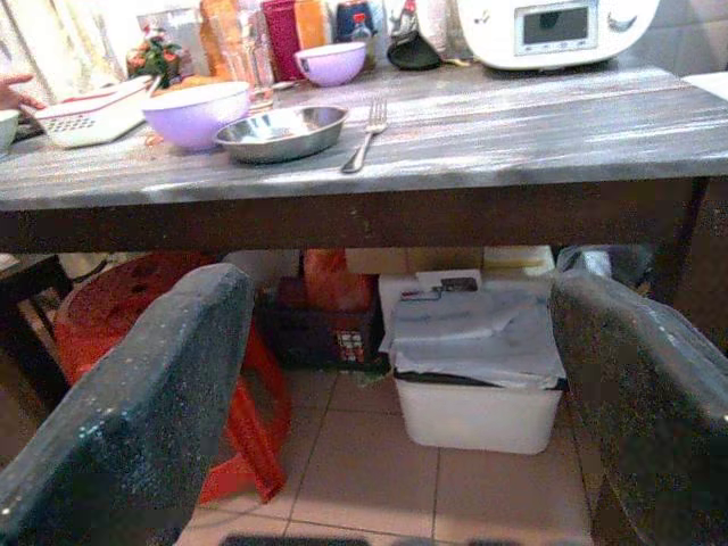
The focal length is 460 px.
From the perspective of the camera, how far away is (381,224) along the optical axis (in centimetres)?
46.4

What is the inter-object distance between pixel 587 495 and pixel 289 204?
0.79 meters

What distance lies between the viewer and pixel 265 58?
0.74 m

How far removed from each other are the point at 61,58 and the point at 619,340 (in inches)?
54.56

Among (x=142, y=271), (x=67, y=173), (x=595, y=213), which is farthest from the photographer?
(x=142, y=271)

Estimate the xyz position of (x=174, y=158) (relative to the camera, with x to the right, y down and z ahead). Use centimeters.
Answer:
(-23.5, -13.6, 57.6)

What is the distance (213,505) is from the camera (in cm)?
94.7

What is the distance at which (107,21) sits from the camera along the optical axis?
43.79 inches

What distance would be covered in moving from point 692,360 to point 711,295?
47.1 cm

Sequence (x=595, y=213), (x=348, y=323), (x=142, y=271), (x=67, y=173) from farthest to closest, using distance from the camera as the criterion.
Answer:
(x=348, y=323)
(x=142, y=271)
(x=67, y=173)
(x=595, y=213)

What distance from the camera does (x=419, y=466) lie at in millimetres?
953

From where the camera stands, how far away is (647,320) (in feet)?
0.24

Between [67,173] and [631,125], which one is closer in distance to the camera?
[631,125]

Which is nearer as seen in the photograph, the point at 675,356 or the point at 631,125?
the point at 675,356

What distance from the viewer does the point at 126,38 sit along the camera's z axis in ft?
3.69

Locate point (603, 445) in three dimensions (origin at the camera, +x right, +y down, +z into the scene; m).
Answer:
(0.043, 0.032, 0.082)

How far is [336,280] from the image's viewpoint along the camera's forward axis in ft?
3.66

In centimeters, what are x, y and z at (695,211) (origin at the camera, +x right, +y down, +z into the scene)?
(28.3, -4.8, 39.1)

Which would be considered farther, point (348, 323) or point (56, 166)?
point (348, 323)

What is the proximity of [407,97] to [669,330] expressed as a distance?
0.68 meters

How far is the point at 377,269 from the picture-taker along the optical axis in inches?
41.25

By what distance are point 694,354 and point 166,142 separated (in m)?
0.70

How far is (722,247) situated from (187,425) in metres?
0.48
